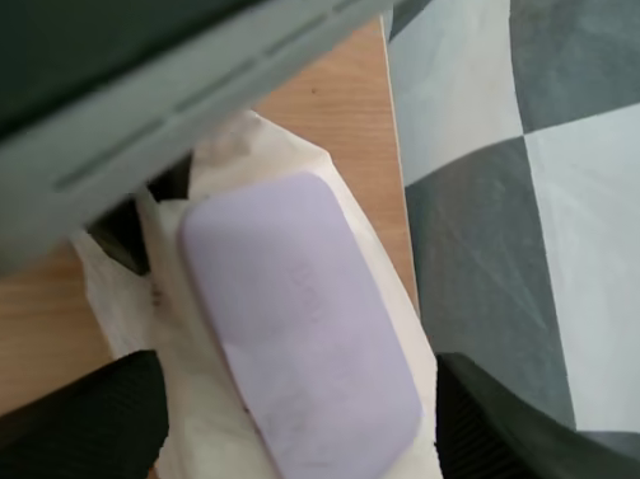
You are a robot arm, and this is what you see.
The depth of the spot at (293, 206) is 17.5 cm.
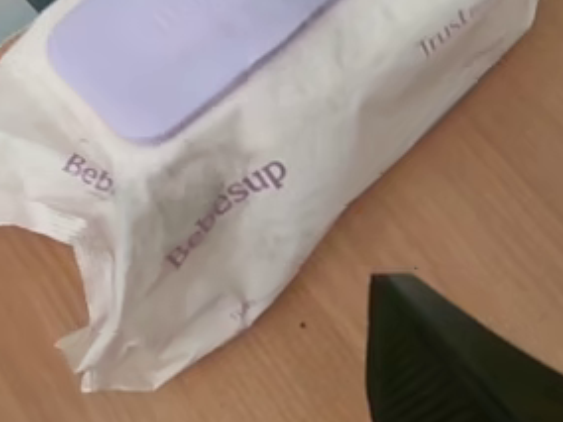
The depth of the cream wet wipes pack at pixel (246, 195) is 24.4 cm.
